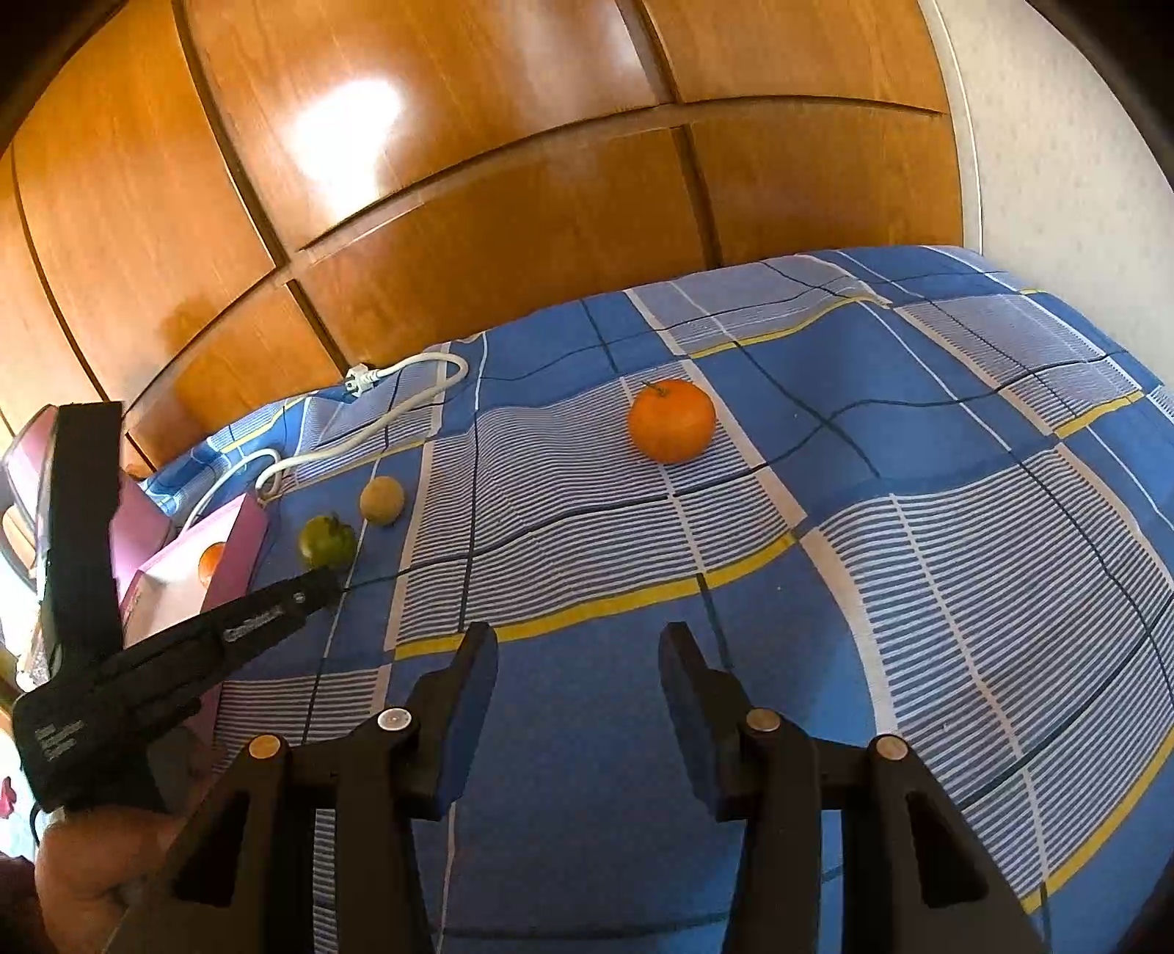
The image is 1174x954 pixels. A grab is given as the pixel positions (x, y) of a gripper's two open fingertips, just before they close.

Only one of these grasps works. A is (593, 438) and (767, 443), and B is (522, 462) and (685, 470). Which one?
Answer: A

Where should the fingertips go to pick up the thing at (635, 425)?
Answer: [[606, 425], [759, 455]]

